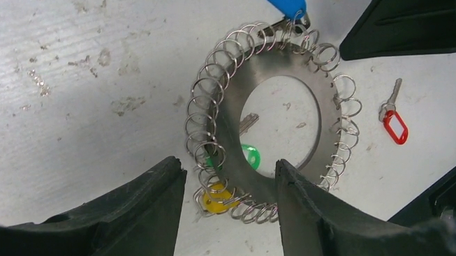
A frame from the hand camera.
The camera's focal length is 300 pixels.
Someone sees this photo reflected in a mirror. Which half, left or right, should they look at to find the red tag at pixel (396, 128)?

left

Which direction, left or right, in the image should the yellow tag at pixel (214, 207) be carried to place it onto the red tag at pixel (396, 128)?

right

